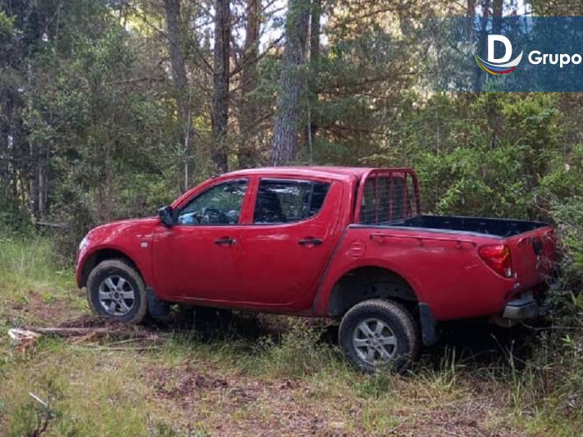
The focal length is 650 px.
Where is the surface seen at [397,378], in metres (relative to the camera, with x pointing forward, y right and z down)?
(5.32, 0.86, 1.31)

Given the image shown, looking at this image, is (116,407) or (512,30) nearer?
(116,407)

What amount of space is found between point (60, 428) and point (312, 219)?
2.80 meters

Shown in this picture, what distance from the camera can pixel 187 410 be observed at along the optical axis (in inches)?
195

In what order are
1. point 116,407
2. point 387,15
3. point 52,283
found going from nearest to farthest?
point 116,407 < point 52,283 < point 387,15

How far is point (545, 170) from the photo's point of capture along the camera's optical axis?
7225 millimetres

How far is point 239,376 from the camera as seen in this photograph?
5868 mm

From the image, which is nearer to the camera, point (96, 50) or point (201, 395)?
point (201, 395)

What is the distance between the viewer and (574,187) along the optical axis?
6475mm

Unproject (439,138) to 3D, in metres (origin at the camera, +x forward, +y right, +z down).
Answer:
(8.79, 1.99, -1.07)

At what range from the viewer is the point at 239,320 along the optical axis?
741 centimetres

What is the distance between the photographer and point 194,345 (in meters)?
6.63

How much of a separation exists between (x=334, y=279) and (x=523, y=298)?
161 cm

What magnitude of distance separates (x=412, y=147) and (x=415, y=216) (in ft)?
7.25

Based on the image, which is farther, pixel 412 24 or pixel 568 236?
pixel 412 24

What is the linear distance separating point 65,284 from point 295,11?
6.02m

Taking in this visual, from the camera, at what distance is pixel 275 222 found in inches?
245

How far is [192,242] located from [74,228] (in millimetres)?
5459

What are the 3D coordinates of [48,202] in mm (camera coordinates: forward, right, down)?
(16024, -5891, -378)

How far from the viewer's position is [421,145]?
29.3 feet

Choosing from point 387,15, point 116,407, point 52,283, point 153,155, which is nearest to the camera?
point 116,407

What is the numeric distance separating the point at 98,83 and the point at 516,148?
23.4 feet

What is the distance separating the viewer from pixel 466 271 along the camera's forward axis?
5.14 metres
